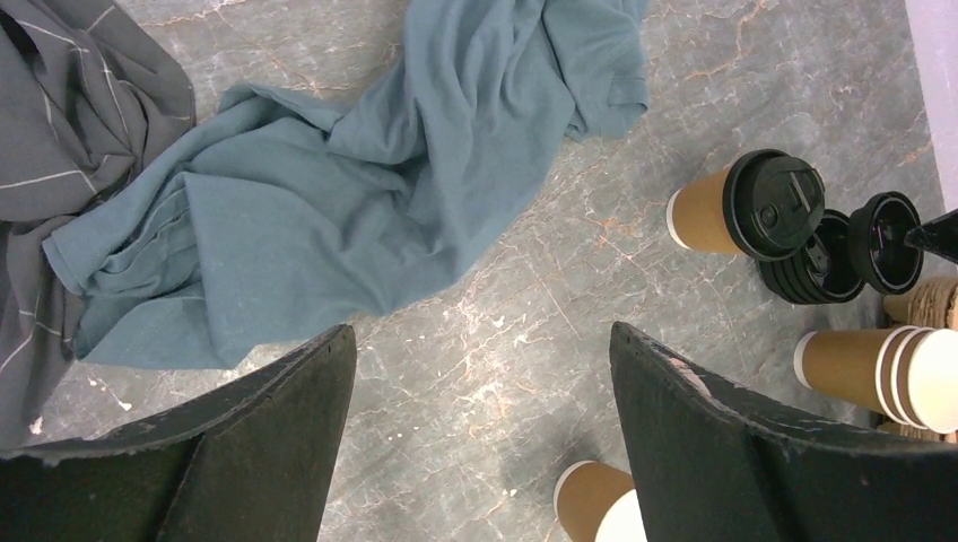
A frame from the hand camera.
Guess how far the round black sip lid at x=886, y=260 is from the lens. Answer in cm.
42.5 centimetres
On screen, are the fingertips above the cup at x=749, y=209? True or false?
False
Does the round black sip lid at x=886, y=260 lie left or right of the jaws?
Right
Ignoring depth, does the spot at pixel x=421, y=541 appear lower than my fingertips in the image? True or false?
True
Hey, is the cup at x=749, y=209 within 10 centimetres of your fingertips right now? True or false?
False
